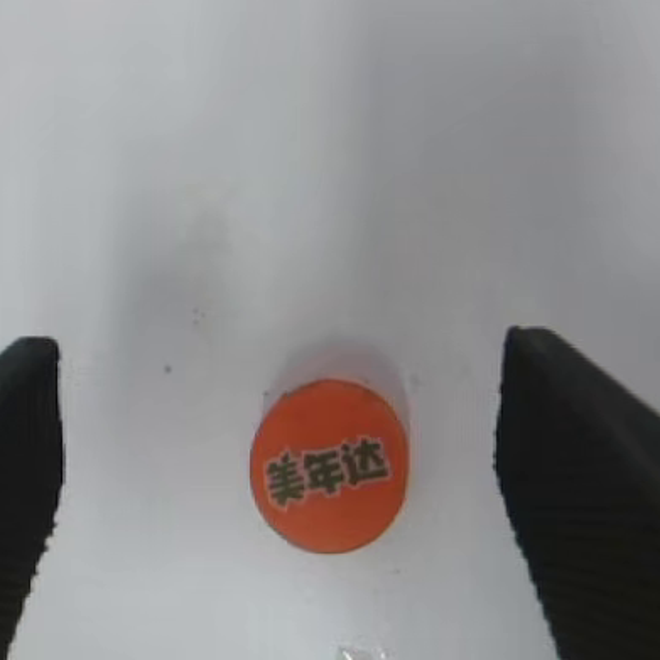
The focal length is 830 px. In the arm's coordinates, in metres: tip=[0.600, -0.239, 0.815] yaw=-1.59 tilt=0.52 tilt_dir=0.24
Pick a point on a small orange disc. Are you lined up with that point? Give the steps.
Small orange disc: at (330, 444)
Spot straight below the gripper: (307, 372)
Error right in the picture ≈ 0.004 m
Error up in the picture ≈ -0.012 m
Picture right, in the arm's axes = (cos(yaw), sin(yaw)) = (cos(-1.59), sin(-1.59)) = (-0.019, -1.000)
Picture up, in the arm's axes = (-sin(yaw), cos(yaw)) = (1.000, -0.019)
Move = error right × picture right + error up × picture up = 0.004 × (-0.019, -1.000) + (-0.012) × (1.000, -0.019) = (-0.012, -0.004) m
New position = tip + move = (0.600, -0.239) + (-0.012, -0.004) = (0.588, -0.243) m
Distance to move = √((-0.012)² + (-0.004)²) = 0.013 m
Lined up (within 0.02 m)? 0.013 < 0.02, so yes
